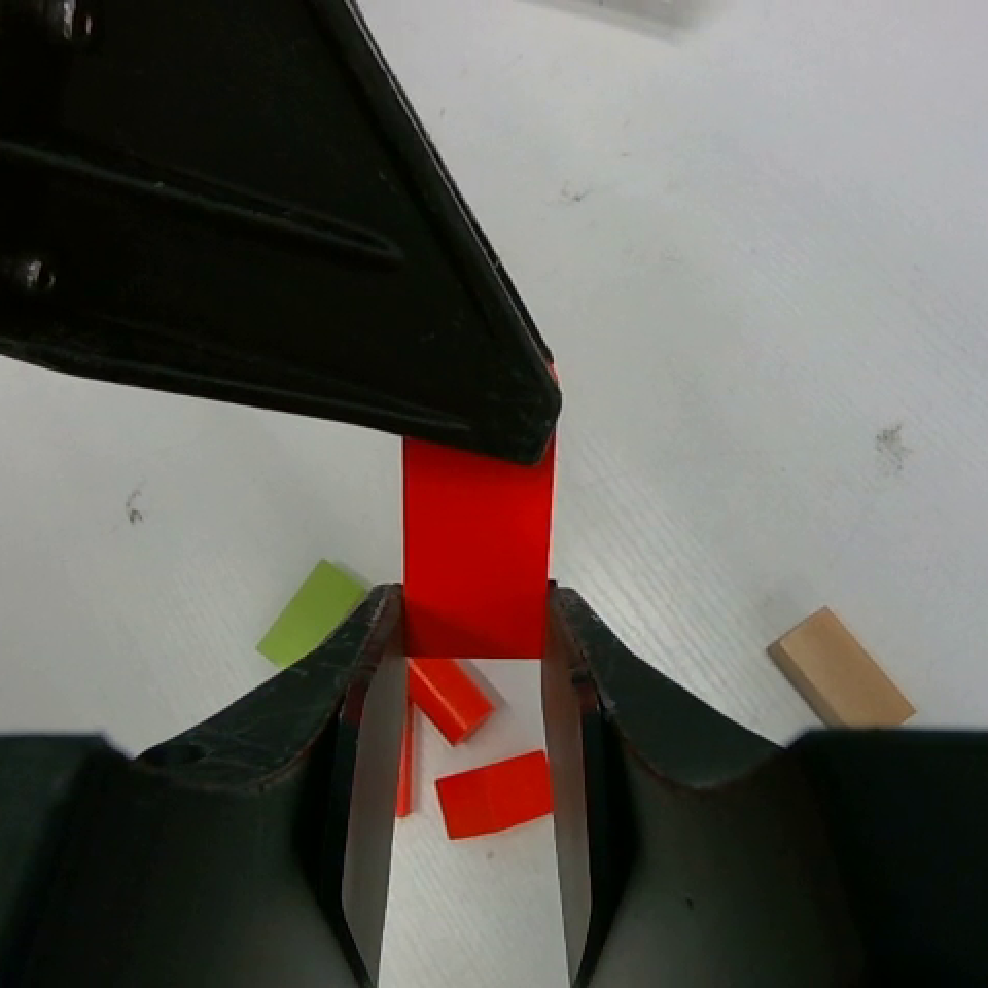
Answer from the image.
Question: Horizontally in the camera view, the space between the lime-green block at (x=330, y=595) and the red block at (x=495, y=797) lies on which side of the red block at (x=495, y=797), left or right? Format: JSON
Answer: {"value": "left"}

Question: Sliding the red block at (x=495, y=797) toward the lime-green block at (x=330, y=595)? Push it left or right, as the camera sees it? Format: JSON
Answer: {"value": "left"}

